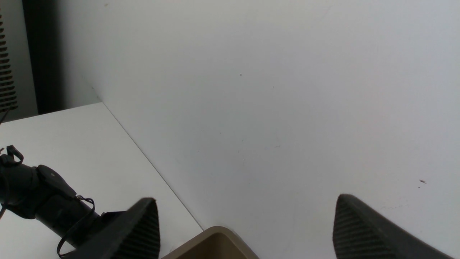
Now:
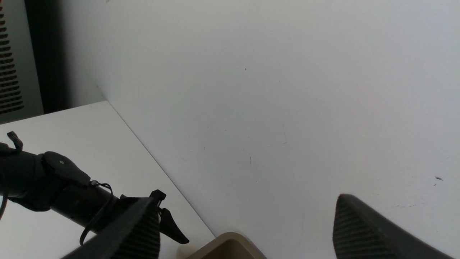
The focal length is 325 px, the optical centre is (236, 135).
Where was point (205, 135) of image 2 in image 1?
[199, 138]
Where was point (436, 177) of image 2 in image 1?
[420, 180]
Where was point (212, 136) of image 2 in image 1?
[207, 139]
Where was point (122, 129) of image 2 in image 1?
[117, 131]
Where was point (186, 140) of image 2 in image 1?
[181, 142]
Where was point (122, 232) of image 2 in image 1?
on the gripper
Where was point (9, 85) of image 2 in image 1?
[4, 85]
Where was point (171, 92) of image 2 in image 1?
[167, 95]
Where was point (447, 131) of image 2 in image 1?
[431, 136]
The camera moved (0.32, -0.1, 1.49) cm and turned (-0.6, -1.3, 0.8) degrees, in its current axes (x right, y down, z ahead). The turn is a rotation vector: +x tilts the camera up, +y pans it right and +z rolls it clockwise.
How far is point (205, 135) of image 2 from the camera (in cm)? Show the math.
In image 1: (199, 138)
Lens distortion: small
Without the rotation = (199, 138) rotated by (0.6, 1.3, -0.8) degrees = (206, 135)
Shift in x = 206 - 205 = 1 px, too small to triangulate
Estimated depth ≈ 59.2 cm
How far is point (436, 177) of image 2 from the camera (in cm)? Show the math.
In image 1: (420, 180)
Lens distortion: small
Without the rotation = (420, 180) rotated by (0.6, 1.3, -0.8) degrees = (430, 174)
Shift in x = 430 - 436 = -6 px, too small to triangulate
Estimated depth ≈ 31.6 cm
